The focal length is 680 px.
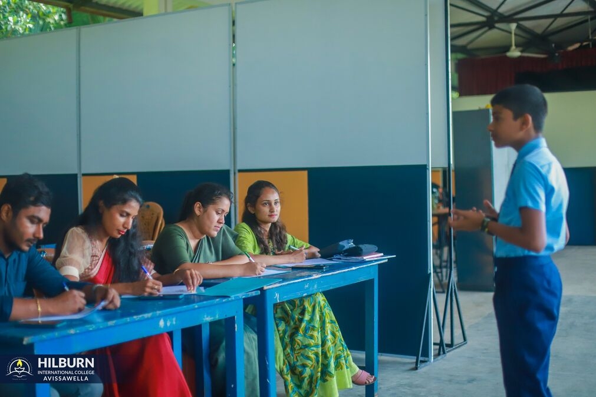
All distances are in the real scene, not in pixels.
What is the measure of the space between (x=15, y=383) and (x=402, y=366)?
2697mm

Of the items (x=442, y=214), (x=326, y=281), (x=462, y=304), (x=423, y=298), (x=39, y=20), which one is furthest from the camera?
(x=39, y=20)

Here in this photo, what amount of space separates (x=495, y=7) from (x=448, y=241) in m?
8.28

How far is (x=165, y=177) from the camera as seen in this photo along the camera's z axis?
508cm

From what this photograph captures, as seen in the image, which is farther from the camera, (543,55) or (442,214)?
(543,55)

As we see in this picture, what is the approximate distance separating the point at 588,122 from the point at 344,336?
30.7 ft

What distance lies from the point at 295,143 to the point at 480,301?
2956mm

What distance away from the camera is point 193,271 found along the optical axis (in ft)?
8.66

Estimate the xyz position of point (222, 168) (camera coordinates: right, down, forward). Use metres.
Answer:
(-0.53, -0.21, 4.85)

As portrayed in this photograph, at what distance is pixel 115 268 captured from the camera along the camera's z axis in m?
2.79

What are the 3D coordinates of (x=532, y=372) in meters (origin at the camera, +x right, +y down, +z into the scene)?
(0.76, 0.56, 2.22)

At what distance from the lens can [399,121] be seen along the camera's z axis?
4.25m

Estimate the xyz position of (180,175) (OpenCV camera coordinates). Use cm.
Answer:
(-86, -17, 502)

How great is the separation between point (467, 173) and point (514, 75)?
8.19 metres

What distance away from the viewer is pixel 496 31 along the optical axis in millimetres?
13711

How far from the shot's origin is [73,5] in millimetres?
8305

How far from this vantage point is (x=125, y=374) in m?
2.51

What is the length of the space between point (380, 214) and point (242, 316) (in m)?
1.95

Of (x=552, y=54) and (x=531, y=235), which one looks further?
(x=552, y=54)

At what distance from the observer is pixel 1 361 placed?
6.38 ft

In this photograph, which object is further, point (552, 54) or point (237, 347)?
point (552, 54)

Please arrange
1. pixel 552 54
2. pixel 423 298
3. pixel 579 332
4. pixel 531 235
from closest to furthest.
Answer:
1. pixel 531 235
2. pixel 423 298
3. pixel 579 332
4. pixel 552 54

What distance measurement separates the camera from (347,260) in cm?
354
